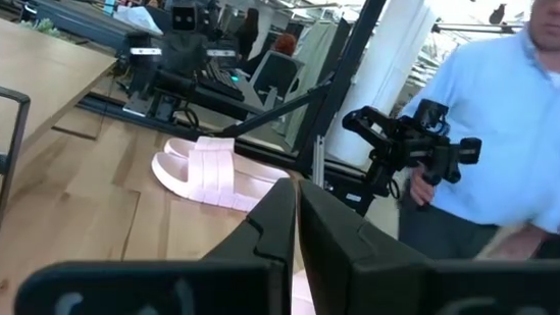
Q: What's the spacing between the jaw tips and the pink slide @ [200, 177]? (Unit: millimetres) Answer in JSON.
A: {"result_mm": 440}
